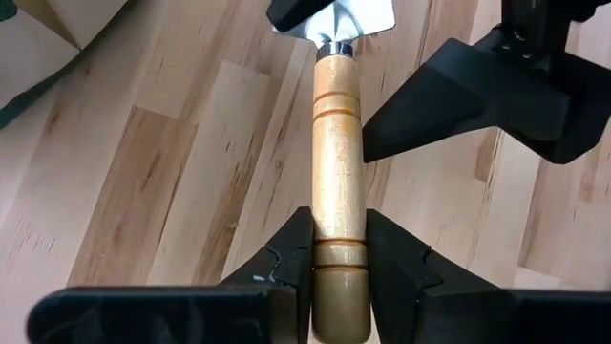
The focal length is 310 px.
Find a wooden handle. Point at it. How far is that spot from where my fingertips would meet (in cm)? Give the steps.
Where the fingertips would meet: at (336, 229), depth ≈ 11.0 cm
Wooden handle: at (340, 294), depth ≈ 8.0 cm
Ahead = object depth − fingertip depth = 8.0 − 11.0 = -3.0 cm
Right of the fingertips ≈ -0.2 cm
Down from the fingertips ≈ 1.2 cm
Distance = √(ahead² + right² + down²) = √((-3.0)² + (-0.2)² + 1.2²) = 3.2 cm
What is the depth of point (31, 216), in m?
0.187
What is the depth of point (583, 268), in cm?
25.8
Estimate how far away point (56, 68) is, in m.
0.174
